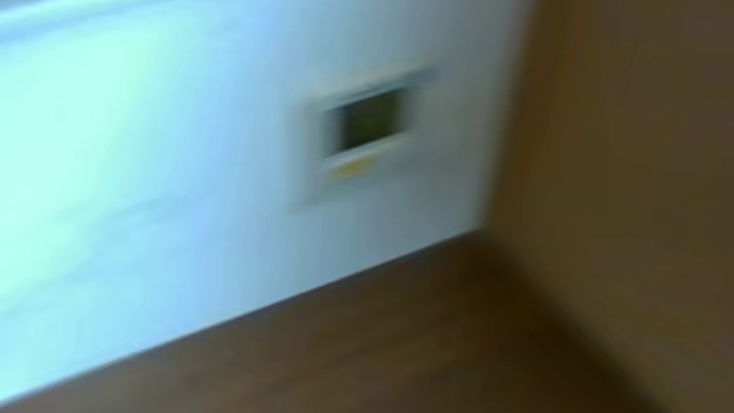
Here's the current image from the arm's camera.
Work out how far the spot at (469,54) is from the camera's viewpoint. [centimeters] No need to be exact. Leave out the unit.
66
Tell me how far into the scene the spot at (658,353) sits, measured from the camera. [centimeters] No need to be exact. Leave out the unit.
66
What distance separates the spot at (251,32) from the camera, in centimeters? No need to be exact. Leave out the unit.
52
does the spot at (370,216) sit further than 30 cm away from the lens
yep
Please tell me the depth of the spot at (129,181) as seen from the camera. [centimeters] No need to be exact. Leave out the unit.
54
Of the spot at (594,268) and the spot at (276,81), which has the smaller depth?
spot at (276,81)
